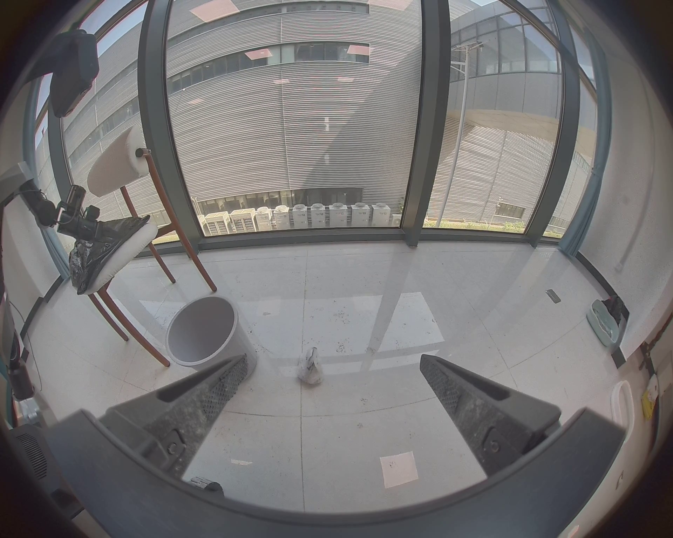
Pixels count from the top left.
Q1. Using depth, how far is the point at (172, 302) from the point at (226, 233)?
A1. About 0.555 metres apart.

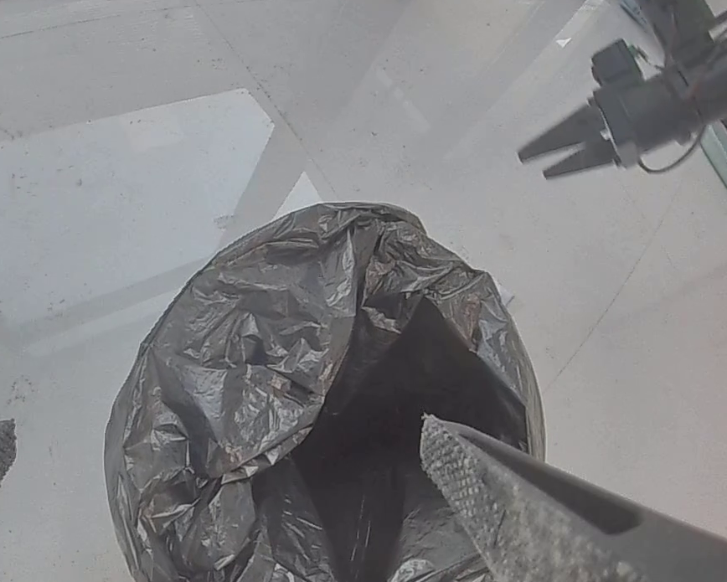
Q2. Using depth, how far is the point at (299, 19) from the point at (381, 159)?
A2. About 0.315 metres apart.

